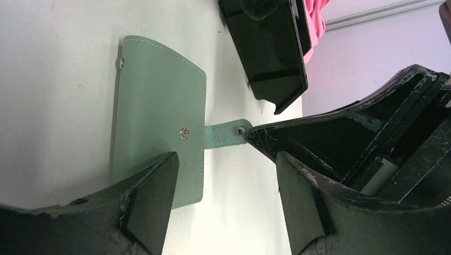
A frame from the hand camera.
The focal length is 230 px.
With the gripper as reference, the sage-green card holder at (x=161, y=79) sits to the left.
The side-to-side move that centers the gripper on the black open-topped box at (x=269, y=39) is 5.1 cm right.
